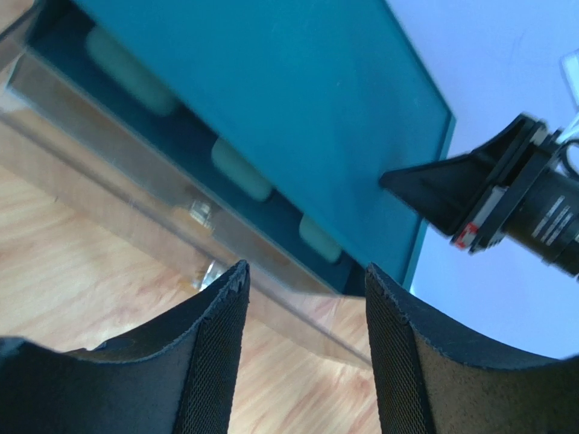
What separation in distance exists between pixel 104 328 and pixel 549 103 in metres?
0.575

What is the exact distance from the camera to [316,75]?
0.296 meters

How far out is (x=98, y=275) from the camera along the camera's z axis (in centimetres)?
33.1

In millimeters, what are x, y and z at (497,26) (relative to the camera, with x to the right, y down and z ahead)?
(275, -252, 501)

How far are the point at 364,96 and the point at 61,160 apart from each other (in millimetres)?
254

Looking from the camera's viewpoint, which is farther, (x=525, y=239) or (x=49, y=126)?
(x=49, y=126)

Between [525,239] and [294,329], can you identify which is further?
[294,329]

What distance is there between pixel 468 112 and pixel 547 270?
0.255 meters

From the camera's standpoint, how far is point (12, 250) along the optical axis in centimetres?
29.4

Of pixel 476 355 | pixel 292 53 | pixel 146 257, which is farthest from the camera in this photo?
pixel 146 257

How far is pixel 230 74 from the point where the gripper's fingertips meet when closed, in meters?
0.150

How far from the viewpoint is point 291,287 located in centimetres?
44.3

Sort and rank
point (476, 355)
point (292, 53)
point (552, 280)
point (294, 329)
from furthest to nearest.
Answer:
point (552, 280) > point (294, 329) > point (292, 53) > point (476, 355)

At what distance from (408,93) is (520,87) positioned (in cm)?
23.7

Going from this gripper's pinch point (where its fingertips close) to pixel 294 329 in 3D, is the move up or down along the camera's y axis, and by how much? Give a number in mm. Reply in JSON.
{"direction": "down", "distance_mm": 115}

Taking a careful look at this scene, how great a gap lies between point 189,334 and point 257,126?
0.191 m

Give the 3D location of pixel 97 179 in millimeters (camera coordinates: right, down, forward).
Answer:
(-162, -32, 337)

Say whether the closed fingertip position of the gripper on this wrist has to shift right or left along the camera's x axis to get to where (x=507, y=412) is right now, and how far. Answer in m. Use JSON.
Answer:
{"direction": "right", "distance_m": 0.021}

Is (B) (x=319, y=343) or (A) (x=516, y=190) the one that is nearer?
(A) (x=516, y=190)

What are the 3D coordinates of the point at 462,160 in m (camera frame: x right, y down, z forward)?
(0.129, -0.043, 0.286)

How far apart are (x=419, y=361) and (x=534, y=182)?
226 millimetres

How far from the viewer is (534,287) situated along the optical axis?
563 millimetres

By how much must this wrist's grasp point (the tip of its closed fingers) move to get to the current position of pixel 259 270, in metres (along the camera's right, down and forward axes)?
(-0.039, 0.038, 0.283)

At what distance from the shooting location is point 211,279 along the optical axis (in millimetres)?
400

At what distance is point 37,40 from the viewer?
24.8 centimetres

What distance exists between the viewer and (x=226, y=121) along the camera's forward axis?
0.238 metres

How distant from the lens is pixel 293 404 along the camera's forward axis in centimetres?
45.8
